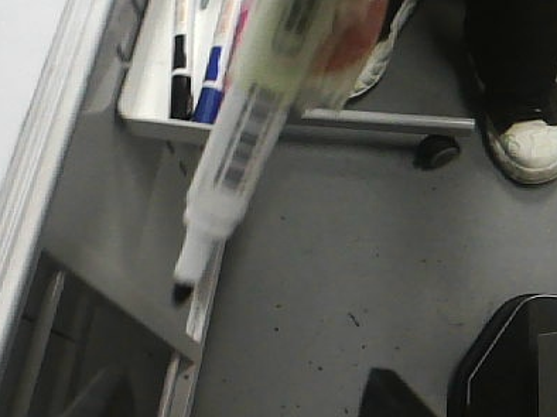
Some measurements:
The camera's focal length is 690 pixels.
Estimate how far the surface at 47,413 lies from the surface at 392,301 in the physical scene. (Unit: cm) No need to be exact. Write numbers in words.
Seventy-six centimetres.
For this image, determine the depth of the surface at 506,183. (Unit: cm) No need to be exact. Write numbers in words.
One hundred sixteen centimetres.
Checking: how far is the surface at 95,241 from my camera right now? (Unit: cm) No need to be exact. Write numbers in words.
Forty-four centimetres.
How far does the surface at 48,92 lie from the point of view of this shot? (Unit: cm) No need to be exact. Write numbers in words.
Thirty centimetres.
